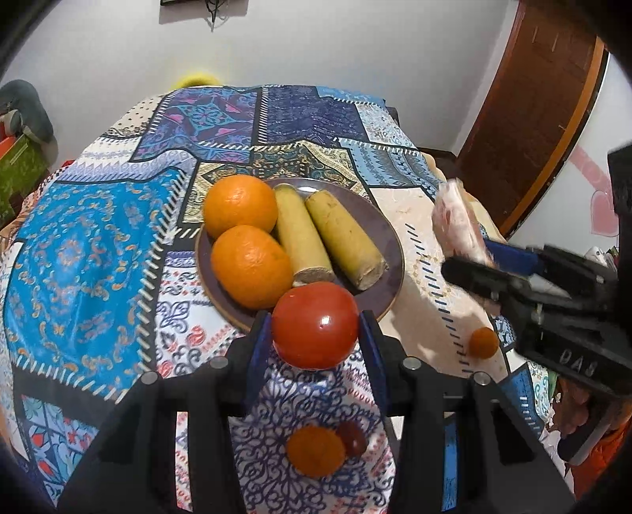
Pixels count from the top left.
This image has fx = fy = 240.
- depth of the surface at (437, 265): 10.2 inches
- depth of the surface at (160, 245): 7.7 inches
- depth of the surface at (214, 110): 14.5 inches
- depth of the surface at (145, 277): 6.7 inches
- depth of the surface at (414, 91): 50.3 inches
